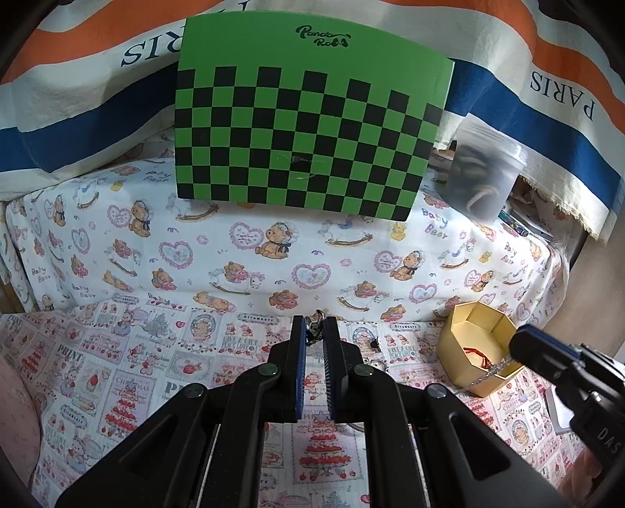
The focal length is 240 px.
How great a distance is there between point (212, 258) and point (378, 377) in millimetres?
179

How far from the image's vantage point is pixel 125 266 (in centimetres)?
20.4

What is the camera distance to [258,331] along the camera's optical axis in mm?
233

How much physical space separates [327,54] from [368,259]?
0.567 ft

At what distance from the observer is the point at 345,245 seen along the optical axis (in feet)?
0.684

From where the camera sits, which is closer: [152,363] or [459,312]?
[152,363]

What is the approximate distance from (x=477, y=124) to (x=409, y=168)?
134 millimetres

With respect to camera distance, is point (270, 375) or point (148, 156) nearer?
point (270, 375)

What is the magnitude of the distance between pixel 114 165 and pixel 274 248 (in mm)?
229

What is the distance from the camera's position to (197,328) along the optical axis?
0.730 feet

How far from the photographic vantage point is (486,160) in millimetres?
183

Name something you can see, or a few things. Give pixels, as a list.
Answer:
- small metal charm (318, 315)
- silver chain (490, 371)
- printed cloth (117, 371)

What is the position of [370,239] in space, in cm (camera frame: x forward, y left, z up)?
(20.5, -5.3, 1.9)

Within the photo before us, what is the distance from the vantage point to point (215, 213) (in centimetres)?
18.1

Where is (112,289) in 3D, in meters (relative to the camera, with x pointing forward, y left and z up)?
(0.223, 0.249, -0.036)

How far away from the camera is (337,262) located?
0.722ft

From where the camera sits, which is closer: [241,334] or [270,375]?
[270,375]

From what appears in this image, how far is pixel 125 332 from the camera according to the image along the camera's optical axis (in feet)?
0.632
